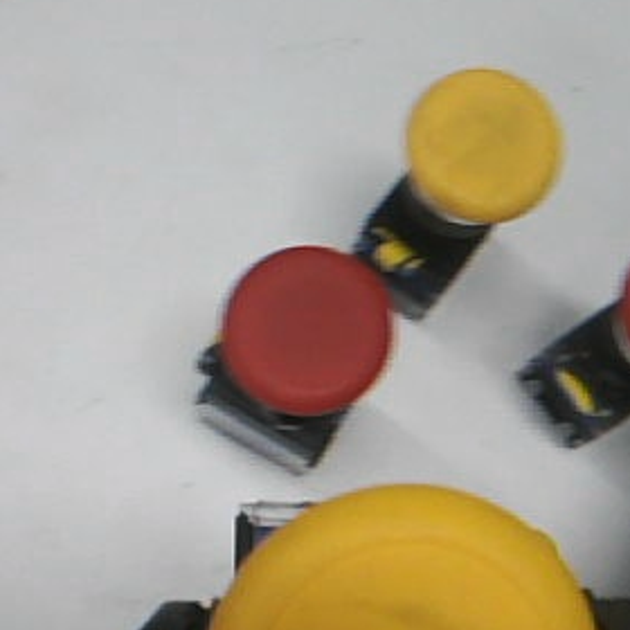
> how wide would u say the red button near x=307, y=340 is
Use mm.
Looks like 36 mm.
